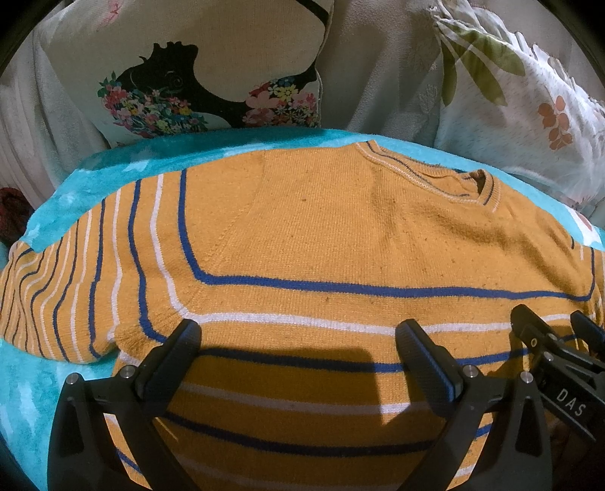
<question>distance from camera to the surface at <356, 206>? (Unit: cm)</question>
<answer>Somewhere near 14.5 cm.</answer>
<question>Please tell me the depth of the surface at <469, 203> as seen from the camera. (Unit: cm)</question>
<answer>Depth: 13.8 cm.</answer>
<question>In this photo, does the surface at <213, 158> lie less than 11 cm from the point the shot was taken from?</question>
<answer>No</answer>
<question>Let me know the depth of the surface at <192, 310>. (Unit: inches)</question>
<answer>Approximately 4.3 in.</answer>
